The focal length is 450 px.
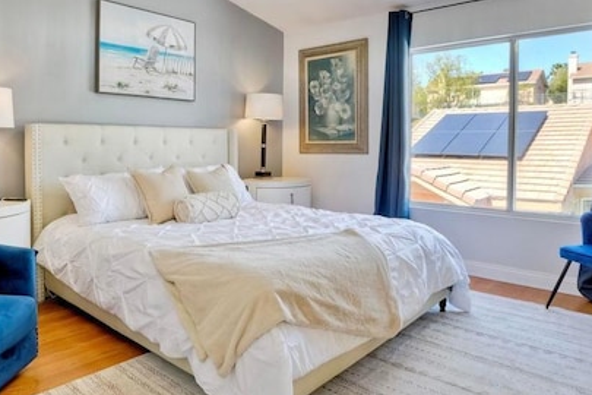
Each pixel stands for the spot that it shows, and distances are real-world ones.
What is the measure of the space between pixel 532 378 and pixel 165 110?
11.2ft

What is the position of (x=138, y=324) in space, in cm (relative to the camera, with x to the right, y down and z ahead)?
(-81, 64, 224)

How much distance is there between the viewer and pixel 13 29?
3.07 meters

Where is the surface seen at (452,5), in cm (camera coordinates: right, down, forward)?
(140, -176, 426)

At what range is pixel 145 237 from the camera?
2.54m

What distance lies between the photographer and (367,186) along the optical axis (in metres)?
4.83

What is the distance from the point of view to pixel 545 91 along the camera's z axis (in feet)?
13.2

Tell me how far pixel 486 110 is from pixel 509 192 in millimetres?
763

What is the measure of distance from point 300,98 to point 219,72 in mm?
1066

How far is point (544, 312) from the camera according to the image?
136 inches

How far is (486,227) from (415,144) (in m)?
1.02

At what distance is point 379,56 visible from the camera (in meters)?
4.66

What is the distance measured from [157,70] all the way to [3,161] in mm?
1563

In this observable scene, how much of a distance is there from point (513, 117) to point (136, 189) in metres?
3.27

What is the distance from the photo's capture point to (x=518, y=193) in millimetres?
4209

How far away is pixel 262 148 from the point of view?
520 cm

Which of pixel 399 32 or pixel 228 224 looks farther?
pixel 399 32

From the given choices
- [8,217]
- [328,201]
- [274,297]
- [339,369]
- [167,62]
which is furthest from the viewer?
[328,201]

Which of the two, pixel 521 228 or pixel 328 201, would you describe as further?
pixel 328 201

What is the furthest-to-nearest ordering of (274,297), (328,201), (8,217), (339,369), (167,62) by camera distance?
(328,201), (167,62), (8,217), (339,369), (274,297)

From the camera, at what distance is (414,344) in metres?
2.79

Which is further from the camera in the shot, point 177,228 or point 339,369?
point 177,228

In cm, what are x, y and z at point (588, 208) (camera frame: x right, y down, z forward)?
(227, 8, 388)
